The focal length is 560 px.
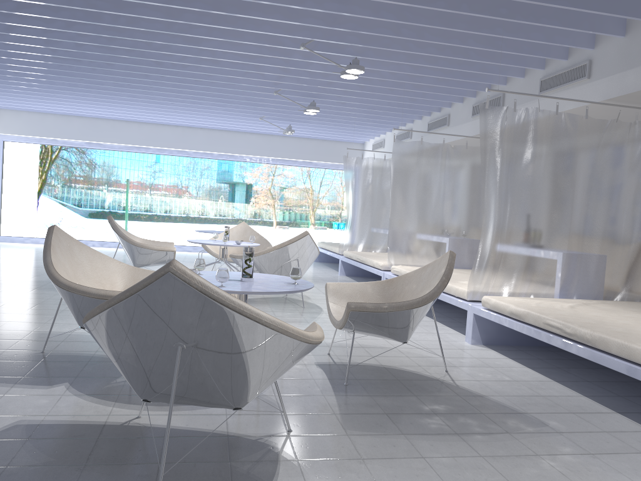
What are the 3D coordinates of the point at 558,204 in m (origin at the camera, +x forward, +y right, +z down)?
(4.43, 1.90, -0.29)

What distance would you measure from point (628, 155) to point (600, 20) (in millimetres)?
1093

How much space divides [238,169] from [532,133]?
9.21 metres

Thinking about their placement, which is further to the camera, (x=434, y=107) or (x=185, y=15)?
(x=434, y=107)

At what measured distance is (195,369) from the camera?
1.86 meters

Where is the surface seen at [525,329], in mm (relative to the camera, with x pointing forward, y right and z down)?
(3582, 1323, 572)

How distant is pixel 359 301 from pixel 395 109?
4.90 metres

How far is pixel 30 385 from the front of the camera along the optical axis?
270 centimetres

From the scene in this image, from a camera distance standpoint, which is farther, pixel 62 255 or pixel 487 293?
pixel 487 293

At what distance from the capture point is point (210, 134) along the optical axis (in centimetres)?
1089

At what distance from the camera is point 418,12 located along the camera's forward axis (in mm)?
4317

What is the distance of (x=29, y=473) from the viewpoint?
1845 millimetres

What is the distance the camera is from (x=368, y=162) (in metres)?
8.66

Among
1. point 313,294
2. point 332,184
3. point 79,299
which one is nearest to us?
point 79,299

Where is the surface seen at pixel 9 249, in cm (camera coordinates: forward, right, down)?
(915, -513, 15)

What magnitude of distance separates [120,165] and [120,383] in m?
10.3

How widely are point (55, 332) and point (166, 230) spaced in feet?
29.5

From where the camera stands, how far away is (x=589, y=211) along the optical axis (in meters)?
4.54

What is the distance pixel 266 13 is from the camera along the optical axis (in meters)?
4.43

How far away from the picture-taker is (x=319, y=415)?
2562 millimetres

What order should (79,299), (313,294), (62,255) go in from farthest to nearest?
1. (313,294)
2. (62,255)
3. (79,299)

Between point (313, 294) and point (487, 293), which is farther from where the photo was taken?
point (313, 294)

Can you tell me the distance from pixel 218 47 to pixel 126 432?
412 cm
